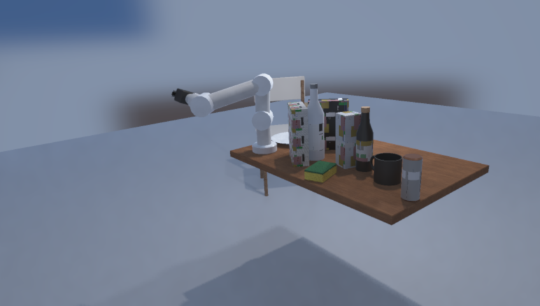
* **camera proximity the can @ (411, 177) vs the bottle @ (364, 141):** can
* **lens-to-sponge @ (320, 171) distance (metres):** 1.2
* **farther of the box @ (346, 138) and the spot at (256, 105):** spot at (256, 105)
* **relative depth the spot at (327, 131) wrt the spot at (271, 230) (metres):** -0.7
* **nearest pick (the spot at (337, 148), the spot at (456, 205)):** spot at (337, 148)
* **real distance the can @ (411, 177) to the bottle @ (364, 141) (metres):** 0.3
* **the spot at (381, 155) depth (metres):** 1.2
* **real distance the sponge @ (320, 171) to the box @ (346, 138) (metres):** 0.2
